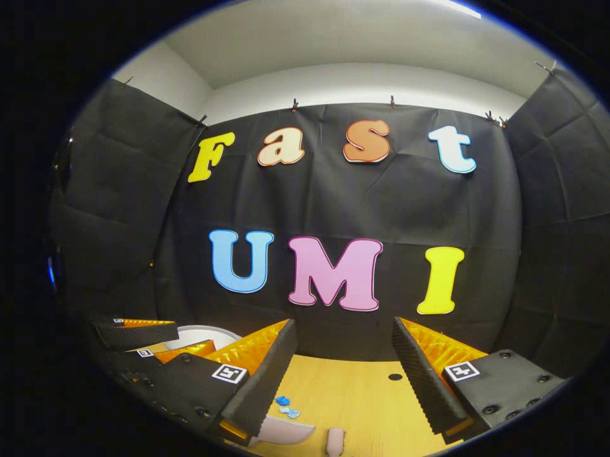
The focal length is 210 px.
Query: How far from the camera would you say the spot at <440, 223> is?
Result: About 66.4 cm.
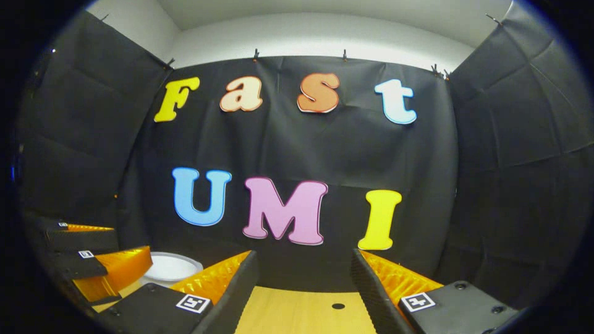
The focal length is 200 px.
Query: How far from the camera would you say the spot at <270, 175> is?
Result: About 75.0 cm.
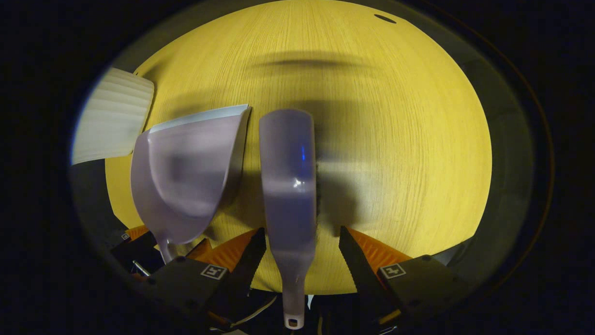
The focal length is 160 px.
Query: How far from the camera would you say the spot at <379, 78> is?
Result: About 11.1 cm.
